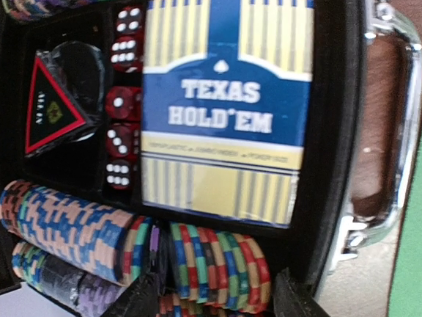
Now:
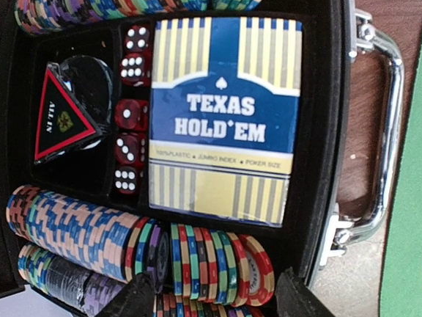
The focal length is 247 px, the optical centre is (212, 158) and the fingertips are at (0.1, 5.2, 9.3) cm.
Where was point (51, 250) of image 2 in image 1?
[43, 249]
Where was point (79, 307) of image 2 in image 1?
[74, 307]
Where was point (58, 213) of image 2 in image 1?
[49, 210]
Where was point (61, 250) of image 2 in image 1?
[52, 249]
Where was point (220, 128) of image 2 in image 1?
[220, 117]
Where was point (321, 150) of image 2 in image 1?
[334, 143]
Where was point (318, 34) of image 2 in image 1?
[331, 11]
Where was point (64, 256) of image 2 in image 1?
[56, 255]
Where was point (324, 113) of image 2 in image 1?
[338, 101]
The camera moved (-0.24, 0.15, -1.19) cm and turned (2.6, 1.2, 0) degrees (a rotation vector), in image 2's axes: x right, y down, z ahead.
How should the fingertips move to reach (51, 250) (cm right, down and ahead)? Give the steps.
In image 1: (43, 249)
Lens distortion: too large to triangulate
Estimated depth ~ 11.9 cm
Right of the camera ~ -9.6 cm
Down from the camera ~ 5.5 cm
Offset = (right, down, depth) - fingertips = (-9.6, 5.5, 11.9) - (0.1, 5.2, 9.3) = (-9.7, 0.3, 2.6) cm
If I closed now, would that point be between the fingertips? no
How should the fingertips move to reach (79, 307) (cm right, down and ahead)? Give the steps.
In image 1: (74, 307)
Lens distortion: too large to triangulate
Estimated depth ~ 12.1 cm
Right of the camera ~ -8.4 cm
Down from the camera ~ 9.4 cm
Offset = (right, down, depth) - fingertips = (-8.4, 9.4, 12.1) - (0.1, 5.2, 9.3) = (-8.5, 4.2, 2.8) cm
If I closed now, would that point be between the fingertips? no
